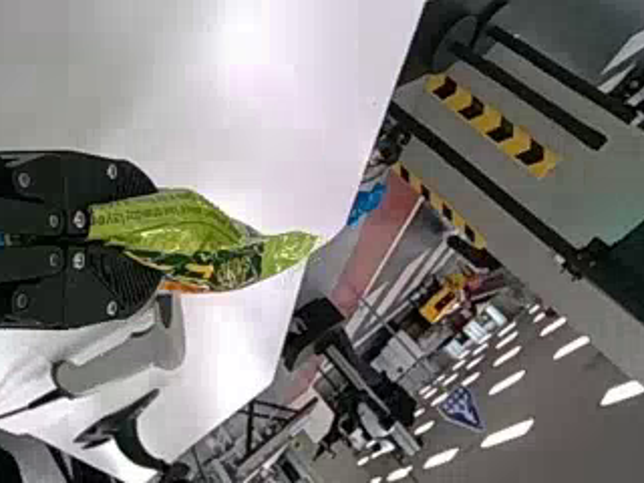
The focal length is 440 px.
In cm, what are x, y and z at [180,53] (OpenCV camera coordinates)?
(-10.4, -13.8, 31.3)

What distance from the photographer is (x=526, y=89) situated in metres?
2.070

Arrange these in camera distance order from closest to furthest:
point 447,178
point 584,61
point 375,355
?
point 447,178
point 584,61
point 375,355

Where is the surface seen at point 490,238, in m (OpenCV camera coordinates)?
(0.969, -0.019, 2.570)

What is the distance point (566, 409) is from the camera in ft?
18.955

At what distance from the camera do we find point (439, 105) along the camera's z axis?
2.475 m

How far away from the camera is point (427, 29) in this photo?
203.7 centimetres

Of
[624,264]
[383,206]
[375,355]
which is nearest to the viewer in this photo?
[624,264]

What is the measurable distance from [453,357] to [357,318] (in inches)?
240.34

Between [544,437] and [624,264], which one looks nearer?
[624,264]

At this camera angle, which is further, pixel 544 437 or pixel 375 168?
pixel 544 437

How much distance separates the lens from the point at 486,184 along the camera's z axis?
5.077 ft

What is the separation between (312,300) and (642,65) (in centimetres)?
765.4

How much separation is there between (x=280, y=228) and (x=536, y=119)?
7.222ft

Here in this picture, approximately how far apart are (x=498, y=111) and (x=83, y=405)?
2.214 meters

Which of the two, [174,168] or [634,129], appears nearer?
[174,168]

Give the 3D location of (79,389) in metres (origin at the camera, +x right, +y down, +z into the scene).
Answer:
(-0.293, 0.179, 0.512)

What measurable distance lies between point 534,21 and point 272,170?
2.989 meters

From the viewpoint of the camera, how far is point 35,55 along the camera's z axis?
0.803 feet

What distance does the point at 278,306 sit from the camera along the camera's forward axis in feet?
3.531

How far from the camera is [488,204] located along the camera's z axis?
2483 millimetres

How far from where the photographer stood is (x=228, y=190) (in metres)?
0.482

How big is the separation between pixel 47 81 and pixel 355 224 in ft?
10.578
